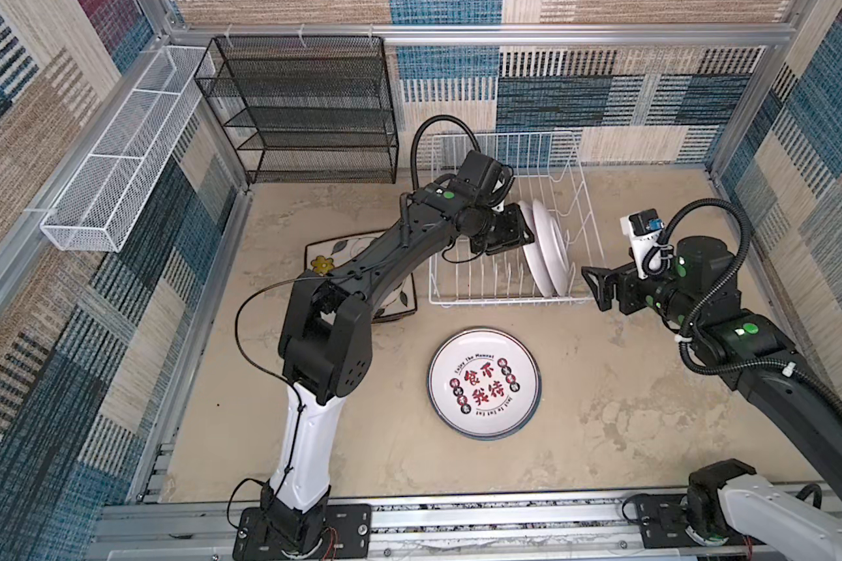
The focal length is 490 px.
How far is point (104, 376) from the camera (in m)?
0.787
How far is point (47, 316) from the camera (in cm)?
68.1
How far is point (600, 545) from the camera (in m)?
0.743
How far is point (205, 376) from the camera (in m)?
0.934
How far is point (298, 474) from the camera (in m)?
0.611
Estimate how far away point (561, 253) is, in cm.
90.5
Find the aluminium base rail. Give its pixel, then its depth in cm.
(564, 546), 74.1 cm
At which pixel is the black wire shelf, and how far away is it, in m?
(294, 108), 1.112 m
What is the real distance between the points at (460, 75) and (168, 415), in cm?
87.9
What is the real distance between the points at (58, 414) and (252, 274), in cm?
40.6
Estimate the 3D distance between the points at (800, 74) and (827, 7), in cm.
12.2
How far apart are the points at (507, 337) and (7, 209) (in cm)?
75.4
